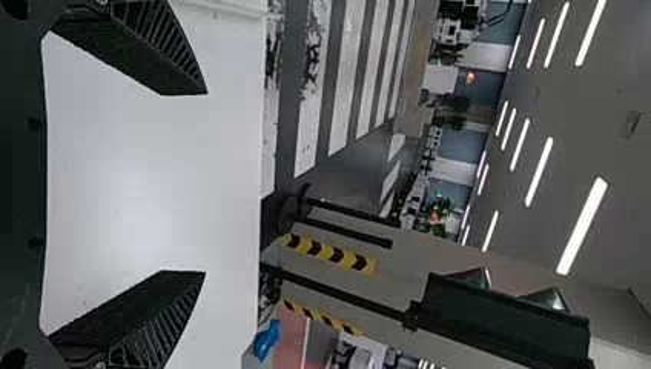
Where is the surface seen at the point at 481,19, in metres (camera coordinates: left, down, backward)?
(-4.128, -4.346, -8.765)

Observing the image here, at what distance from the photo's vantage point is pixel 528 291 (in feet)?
8.104

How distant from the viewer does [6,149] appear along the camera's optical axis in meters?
0.118

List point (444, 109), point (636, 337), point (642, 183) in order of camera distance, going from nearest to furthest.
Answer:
point (636, 337) → point (642, 183) → point (444, 109)

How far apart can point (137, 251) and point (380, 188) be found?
6531 millimetres

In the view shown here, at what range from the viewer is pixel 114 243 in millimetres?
416

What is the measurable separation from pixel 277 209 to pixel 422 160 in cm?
1326.5

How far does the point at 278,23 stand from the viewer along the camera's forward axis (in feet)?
6.490

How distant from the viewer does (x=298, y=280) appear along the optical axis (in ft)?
6.038

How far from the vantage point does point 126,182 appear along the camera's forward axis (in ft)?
1.353

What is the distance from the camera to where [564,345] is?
1.482 m

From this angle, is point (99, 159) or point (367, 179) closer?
point (99, 159)

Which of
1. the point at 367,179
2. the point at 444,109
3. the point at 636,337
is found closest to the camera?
the point at 636,337

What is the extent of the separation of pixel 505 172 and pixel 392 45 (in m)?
5.505

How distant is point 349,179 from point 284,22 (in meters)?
2.592

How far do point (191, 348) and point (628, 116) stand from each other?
4.240 metres

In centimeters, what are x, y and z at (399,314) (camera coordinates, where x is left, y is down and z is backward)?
(-37.2, 65.9, -166.5)

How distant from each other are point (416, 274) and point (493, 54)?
13389mm

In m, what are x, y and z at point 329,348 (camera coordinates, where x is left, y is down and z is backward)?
(-0.066, 2.972, -5.963)

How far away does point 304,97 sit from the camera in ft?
8.407

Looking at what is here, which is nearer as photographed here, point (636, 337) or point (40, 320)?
point (40, 320)

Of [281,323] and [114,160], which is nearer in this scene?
[114,160]

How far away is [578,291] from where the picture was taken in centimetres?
252.0
